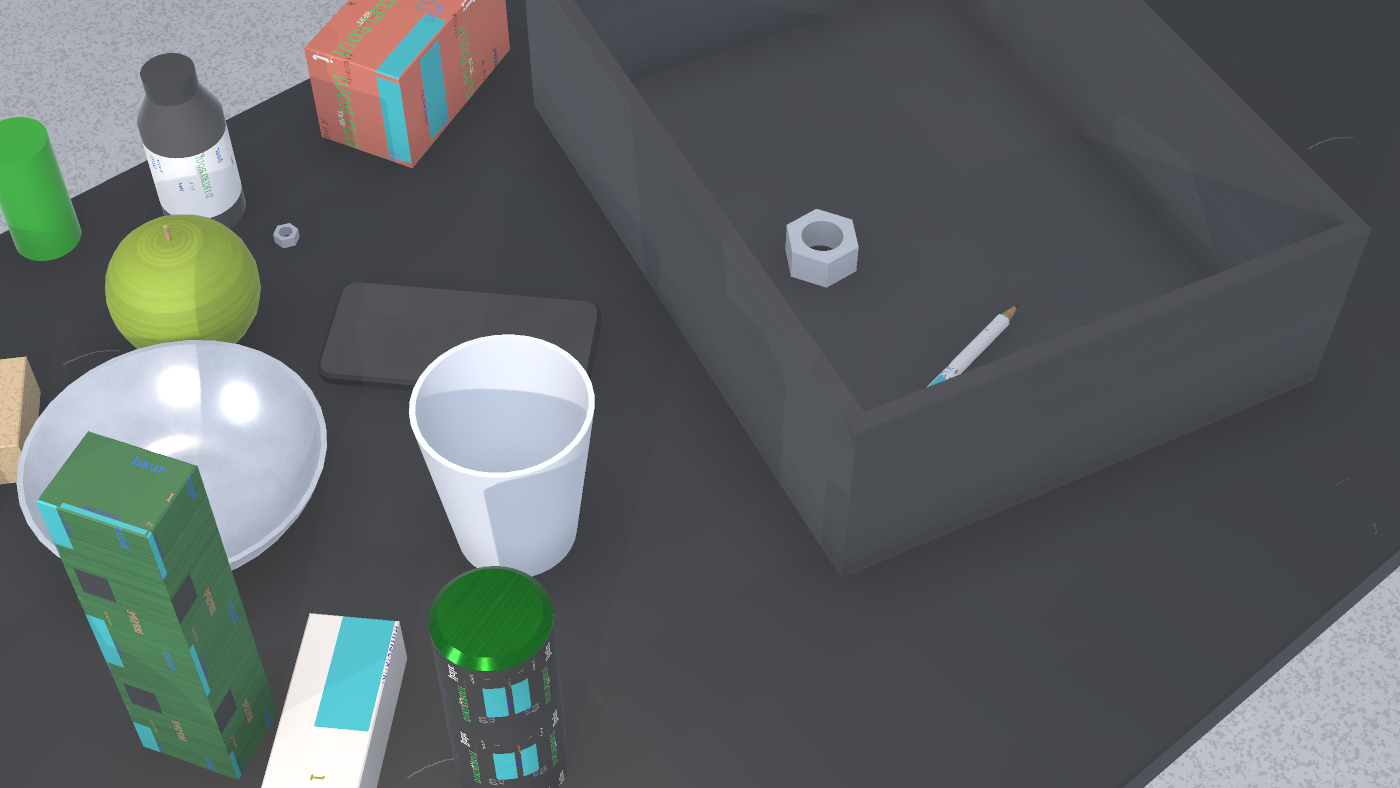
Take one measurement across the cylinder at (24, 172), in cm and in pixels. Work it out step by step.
True span ≈ 8.6 cm
Endpoints: (6, 119), (54, 258)
Span in pixels = √((54 - 6)² + (258 - 119)²) = 147 px
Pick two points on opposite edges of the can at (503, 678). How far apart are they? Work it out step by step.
True span ≈ 5.1 cm
Endpoints: (440, 685), (559, 673)
Span in pixels = √((559 - 440)² + (685 - 673)²) = 120 px
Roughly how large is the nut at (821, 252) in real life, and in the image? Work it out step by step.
True span ≈ 4.5 cm
Endpoints: (820, 285), (823, 211)
Span in pixels = √((823 - 820)² + (285 - 211)²) = 74 px
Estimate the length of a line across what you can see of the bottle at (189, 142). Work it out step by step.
True span ≈ 4.7 cm
Endpoints: (146, 154), (228, 132)
Span in pixels = √((228 - 146)² + (154 - 132)²) = 85 px
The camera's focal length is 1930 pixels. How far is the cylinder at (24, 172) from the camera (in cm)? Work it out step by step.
Depth = focal length · true span / span in pixels = 1930 · 8.6 / 147 = 112.9 cm
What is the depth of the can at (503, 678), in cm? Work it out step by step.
Depth = focal length · true span / span in pixels = 1930 · 5.1 / 120 = 82.0 cm
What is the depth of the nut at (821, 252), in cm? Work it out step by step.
Depth = focal length · true span / span in pixels = 1930 · 4.5 / 74 = 117.4 cm
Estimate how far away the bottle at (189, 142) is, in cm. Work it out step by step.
Depth = focal length · true span / span in pixels = 1930 · 4.7 / 85 = 106.7 cm
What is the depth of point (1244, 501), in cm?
102.3
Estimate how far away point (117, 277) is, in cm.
103.7
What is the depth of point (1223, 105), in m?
1.048
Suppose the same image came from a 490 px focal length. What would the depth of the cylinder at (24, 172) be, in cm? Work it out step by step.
Depth = focal length · true span / span in pixels = 490 · 8.6 / 147 = 28.7 cm
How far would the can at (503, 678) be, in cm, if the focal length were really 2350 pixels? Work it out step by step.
Depth = focal length · true span / span in pixels = 2350 · 5.1 / 120 = 99.9 cm
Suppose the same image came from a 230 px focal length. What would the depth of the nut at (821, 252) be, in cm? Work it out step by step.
Depth = focal length · true span / span in pixels = 230 · 4.5 / 74 = 14.0 cm
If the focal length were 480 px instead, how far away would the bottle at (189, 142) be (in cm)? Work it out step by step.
Depth = focal length · true span / span in pixels = 480 · 4.7 / 85 = 26.5 cm
